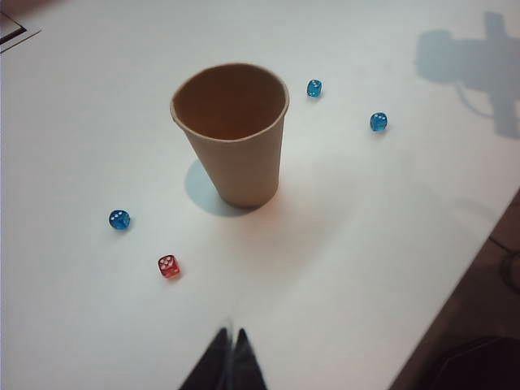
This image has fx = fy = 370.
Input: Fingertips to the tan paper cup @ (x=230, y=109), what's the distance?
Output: 212 millimetres.
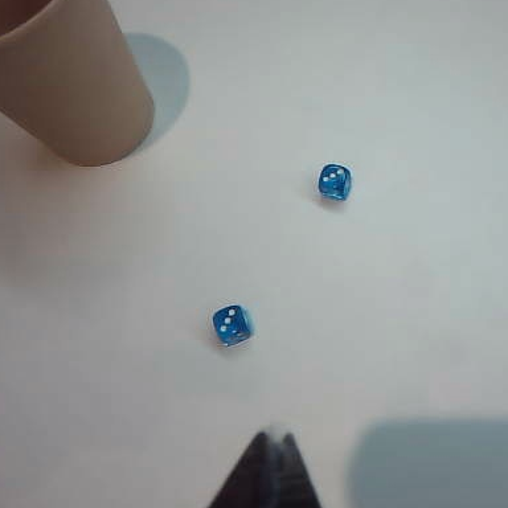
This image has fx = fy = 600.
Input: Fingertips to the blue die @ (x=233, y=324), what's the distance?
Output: 139 millimetres.
